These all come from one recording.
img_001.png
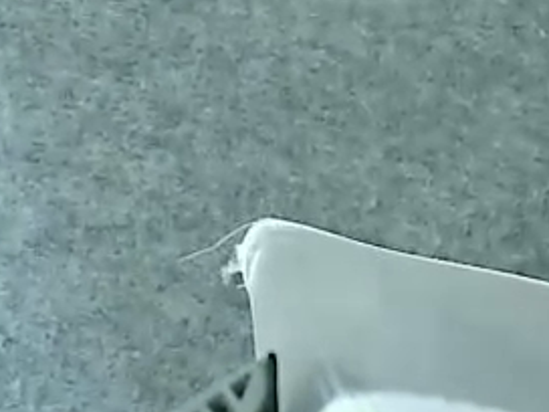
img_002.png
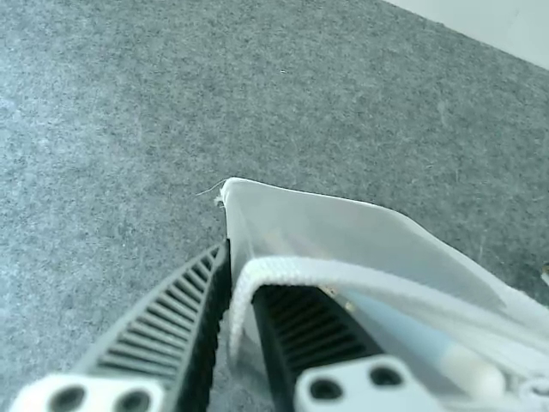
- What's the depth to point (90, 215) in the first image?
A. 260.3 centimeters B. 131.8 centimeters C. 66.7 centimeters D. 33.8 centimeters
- D
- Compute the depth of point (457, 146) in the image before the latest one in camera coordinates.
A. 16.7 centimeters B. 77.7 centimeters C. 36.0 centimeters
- C
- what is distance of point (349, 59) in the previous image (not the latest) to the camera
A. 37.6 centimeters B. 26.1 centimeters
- A
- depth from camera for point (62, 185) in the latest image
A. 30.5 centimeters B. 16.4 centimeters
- A
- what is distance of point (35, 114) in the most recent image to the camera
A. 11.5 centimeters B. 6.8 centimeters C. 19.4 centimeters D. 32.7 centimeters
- D
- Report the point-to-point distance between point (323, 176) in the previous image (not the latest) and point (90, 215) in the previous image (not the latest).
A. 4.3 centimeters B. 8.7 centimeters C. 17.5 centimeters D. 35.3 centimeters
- B
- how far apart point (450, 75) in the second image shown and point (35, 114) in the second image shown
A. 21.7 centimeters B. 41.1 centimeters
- B
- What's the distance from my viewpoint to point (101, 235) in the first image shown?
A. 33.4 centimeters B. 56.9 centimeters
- A
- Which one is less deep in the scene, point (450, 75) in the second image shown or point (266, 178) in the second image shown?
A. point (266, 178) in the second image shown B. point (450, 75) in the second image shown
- A
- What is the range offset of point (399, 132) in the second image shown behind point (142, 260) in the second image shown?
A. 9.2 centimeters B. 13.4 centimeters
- A
